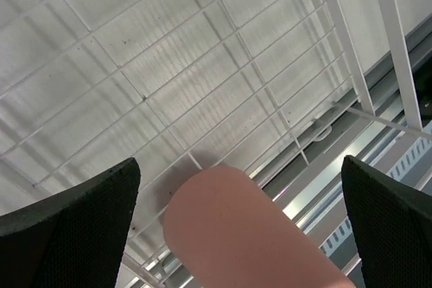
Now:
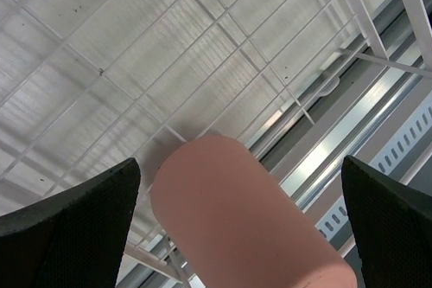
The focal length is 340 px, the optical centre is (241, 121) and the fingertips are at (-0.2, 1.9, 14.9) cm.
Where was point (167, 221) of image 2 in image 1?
[176, 241]
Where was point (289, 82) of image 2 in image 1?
[292, 126]
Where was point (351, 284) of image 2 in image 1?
out of view
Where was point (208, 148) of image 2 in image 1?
[219, 176]
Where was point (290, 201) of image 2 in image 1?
[293, 224]
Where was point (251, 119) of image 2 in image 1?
[257, 156]
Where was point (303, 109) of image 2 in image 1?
[301, 150]
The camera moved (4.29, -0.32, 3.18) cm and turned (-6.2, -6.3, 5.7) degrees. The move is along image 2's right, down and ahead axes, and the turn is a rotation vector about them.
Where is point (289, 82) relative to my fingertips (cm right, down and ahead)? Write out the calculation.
In image 1: (292, 126)
Lens distortion: small
Corrected for the turn = (292, 126) rotated by (6.2, 6.3, -5.7) degrees = (330, 82)
Disparity in x = 330 - 289 = 41 px
Pixels from centre = 330 - 241 = 89 px
Depth = (focal length · move right - pixels from centre · move ahead) / disparity = (340 · 4.29 - 89 · 3.18) / 41 = (1458.6 - 283.02) / 41 = 1175.58 / 41 = 28.7 cm
Right of the camera = (x - centre x) · depth / focal length = (289 - 241) · 28.7 / 340 = 4.1 cm
Down from the camera = (y - centre y) · depth / focal length = (82 - 121) · 28.7 / 340 = -3.3 cm
From the fingertips = (right, down, depth) - fingertips = (4.1, -3.3, 28.7) - (-0.2, 1.9, 14.9) = (4.3, -5.2, 13.8) cm
Between the fingers? no
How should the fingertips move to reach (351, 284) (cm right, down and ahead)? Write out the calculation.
In image 1: out of view, so can't triangulate
Depth ≈ 16.5 cm
Right of the camera = (x - centre x) · depth / focal length = (351 - 241) · 16.5 / 340 = 5.3 cm
Down from the camera = (y - centre y) · depth / focal length = (284 - 121) · 16.5 / 340 = 7.9 cm
From the fingertips = (right, down, depth) - fingertips = (5.3, 7.9, 16.5) - (-0.2, 1.9, 14.9) = (5.5, 6.0, 1.6) cm
Between the fingers? no
